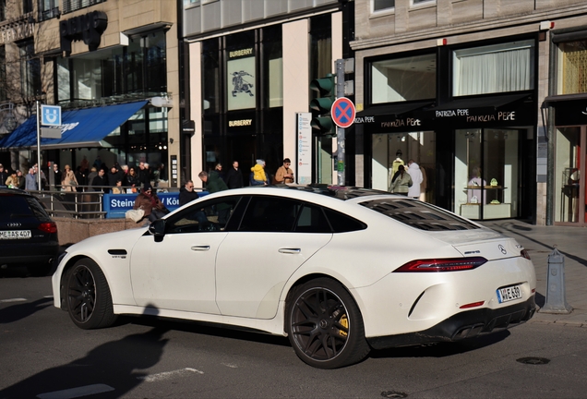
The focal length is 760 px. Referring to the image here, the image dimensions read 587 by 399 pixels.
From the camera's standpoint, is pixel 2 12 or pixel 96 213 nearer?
pixel 96 213

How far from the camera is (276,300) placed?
6.60 m

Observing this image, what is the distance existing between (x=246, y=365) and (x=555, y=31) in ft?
50.1

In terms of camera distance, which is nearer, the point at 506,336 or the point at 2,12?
the point at 506,336

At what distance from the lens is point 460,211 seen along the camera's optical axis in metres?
21.9

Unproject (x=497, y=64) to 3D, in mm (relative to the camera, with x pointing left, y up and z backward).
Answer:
(-5537, 3679, -20703)

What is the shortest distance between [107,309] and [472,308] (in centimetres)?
390

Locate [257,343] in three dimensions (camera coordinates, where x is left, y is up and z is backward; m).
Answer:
(0.36, -1.41, -7.46)

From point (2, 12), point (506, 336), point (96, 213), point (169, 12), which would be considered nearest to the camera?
point (506, 336)

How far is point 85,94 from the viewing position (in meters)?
37.6

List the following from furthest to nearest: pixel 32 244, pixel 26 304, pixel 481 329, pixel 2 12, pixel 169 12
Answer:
pixel 2 12 → pixel 169 12 → pixel 32 244 → pixel 26 304 → pixel 481 329

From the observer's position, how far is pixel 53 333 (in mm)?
7961

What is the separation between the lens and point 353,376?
6113 millimetres

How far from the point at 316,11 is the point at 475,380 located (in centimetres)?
2048

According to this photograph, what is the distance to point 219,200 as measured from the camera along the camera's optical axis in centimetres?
739

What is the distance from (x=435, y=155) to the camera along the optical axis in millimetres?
22281

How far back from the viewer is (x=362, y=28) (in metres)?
23.7

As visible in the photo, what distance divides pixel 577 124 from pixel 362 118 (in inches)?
259

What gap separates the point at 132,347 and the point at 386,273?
2.71 meters

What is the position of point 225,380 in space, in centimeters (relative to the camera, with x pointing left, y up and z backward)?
(53, -143, -600)

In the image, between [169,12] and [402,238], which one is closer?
[402,238]

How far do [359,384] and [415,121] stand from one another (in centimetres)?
1716

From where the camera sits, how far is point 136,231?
7.90 metres
